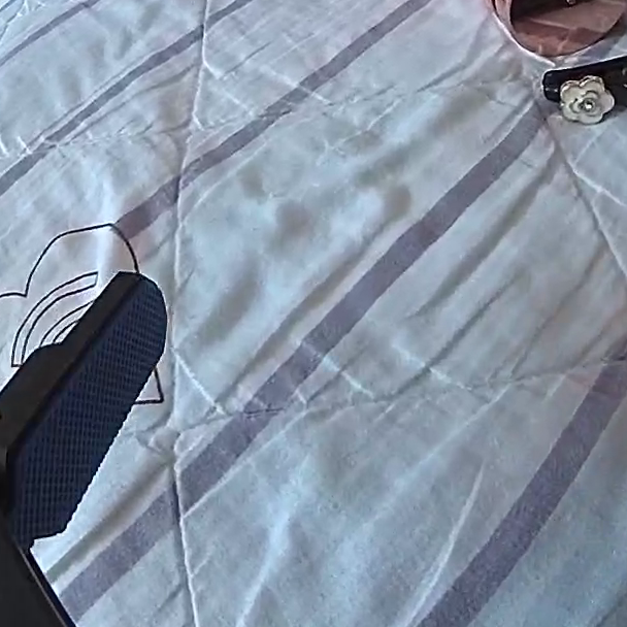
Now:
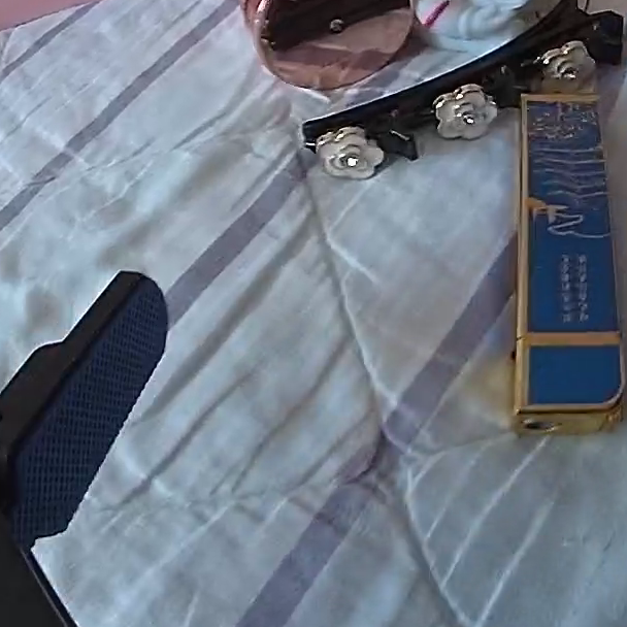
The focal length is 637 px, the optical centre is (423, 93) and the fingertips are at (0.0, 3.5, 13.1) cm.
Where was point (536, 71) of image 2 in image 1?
out of view
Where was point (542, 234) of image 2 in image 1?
out of view
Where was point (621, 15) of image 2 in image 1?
out of view
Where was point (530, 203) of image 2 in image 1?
out of view
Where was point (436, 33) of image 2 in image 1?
out of view
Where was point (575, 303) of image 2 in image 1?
out of view
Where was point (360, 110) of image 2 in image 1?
[592, 67]
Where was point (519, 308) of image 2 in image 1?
out of view
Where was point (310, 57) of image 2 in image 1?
[530, 29]
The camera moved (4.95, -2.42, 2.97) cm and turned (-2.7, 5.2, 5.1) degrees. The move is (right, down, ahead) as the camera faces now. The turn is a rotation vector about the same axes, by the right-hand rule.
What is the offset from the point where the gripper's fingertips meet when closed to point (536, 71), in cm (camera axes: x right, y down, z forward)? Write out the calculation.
Match in image 1: out of view, so can't triangulate
Estimated depth ≈ 16.6 cm
Right of the camera = (x - centre x) × depth / focal length = (536 - 423) × 16.6 / 637 = 2.9 cm
Down from the camera = (y - centre y) × depth / focal length = (71 - 93) × 16.6 / 637 = -0.6 cm
Offset = (right, down, depth) - fingertips = (2.9, -0.6, 16.6) - (0.0, 3.5, 13.1) = (2.9, -4.1, 3.5) cm
If I closed now, would that point be between the fingertips? no
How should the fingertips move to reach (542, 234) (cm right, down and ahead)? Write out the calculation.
Match in image 1: out of view, so can't triangulate
Estimated depth ≈ 12.6 cm
Right of the camera = (x - centre x) × depth / focal length = (542 - 423) × 12.6 / 637 = 2.4 cm
Down from the camera = (y - centre y) × depth / focal length = (234 - 93) × 12.6 / 637 = 2.8 cm
Offset = (right, down, depth) - fingertips = (2.4, 2.8, 12.6) - (0.0, 3.5, 13.1) = (2.4, -0.7, -0.5) cm
If I closed now, would that point be between the fingertips? maybe
